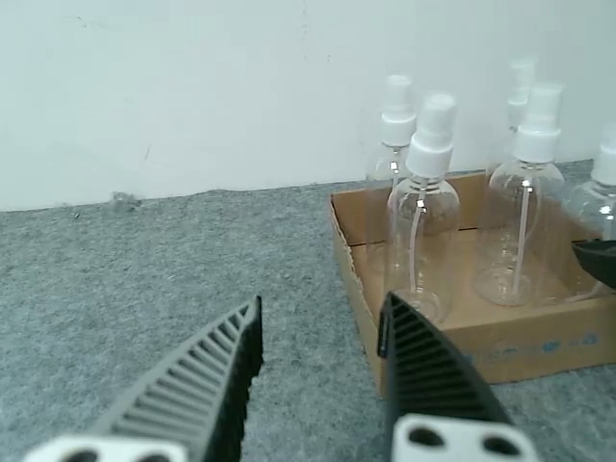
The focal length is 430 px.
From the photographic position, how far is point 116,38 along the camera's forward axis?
42.2 centimetres

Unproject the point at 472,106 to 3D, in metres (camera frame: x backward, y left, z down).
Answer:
(-0.468, -0.177, -0.138)

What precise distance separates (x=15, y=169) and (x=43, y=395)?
31.5 centimetres

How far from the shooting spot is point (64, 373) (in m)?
0.33

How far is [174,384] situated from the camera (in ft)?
0.29

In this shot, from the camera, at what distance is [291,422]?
0.30m

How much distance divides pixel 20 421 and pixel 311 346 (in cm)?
21.0

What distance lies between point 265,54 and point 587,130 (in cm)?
36.7

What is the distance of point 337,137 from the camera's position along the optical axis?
48.5cm

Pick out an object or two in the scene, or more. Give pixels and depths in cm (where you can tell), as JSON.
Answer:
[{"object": "bottle", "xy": [419, 221]}, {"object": "white wall", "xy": [193, 87], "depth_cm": 45.0}]

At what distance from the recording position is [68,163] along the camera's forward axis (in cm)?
50.7

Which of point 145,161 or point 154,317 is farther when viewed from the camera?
point 145,161

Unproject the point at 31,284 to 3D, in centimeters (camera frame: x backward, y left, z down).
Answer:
(-42.1, 26.6, 4.8)

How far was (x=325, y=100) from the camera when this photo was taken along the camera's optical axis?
45.9 centimetres

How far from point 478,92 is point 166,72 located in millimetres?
324

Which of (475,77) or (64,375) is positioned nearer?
(64,375)

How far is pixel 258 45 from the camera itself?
426 millimetres

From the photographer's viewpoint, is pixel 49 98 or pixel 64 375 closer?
pixel 64 375
